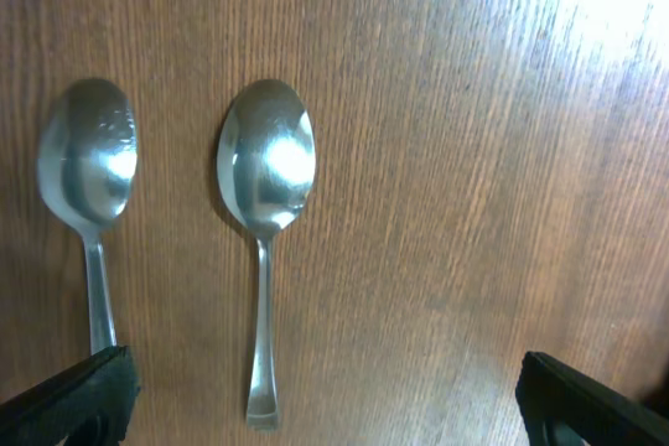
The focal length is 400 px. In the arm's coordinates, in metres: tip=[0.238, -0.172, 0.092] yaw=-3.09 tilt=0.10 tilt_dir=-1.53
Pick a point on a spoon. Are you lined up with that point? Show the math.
Spoon: at (268, 148)
Where the gripper would land: (324, 225)
Offset right in the image ≈ -0.024 m
Offset up in the image ≈ 0.038 m
Image right, in the arm's axes = (cos(yaw), sin(yaw)) = (cos(-3.09), sin(-3.09)) = (-0.999, -0.052)
Image up, in the arm's axes = (-sin(yaw), cos(yaw)) = (0.052, -0.999)
Move = offset right · image right + offset up · image up = -0.024 · (-0.999, -0.052) + 0.038 · (0.052, -0.999) = (0.026, -0.037) m
New position = tip + move = (0.238, -0.172) + (0.026, -0.037) = (0.264, -0.209) m
Length of the move = √(0.026² + (-0.037)²) = 0.045 m
Lined up (within 0.02 m)? 0.045 ≥ 0.02, so no
